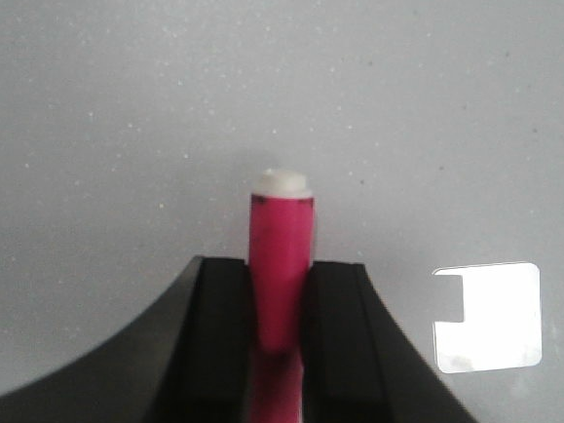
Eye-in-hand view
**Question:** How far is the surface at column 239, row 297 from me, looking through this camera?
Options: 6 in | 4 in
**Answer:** 4 in

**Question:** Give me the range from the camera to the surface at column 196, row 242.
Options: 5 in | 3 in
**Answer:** 5 in

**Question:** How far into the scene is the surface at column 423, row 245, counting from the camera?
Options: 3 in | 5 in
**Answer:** 5 in

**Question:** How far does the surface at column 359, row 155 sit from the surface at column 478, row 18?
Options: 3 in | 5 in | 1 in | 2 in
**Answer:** 2 in

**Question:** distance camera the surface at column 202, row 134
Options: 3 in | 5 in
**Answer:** 5 in

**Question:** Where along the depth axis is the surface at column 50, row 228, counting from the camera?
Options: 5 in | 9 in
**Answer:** 5 in

